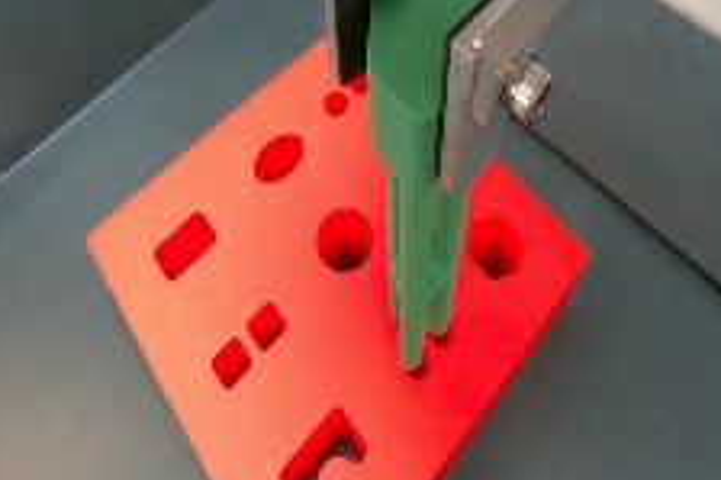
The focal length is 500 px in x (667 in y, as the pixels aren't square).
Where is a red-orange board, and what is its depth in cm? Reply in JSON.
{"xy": [252, 272], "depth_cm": 30.8}
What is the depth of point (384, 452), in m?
0.263
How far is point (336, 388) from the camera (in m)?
0.278
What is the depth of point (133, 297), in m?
0.300
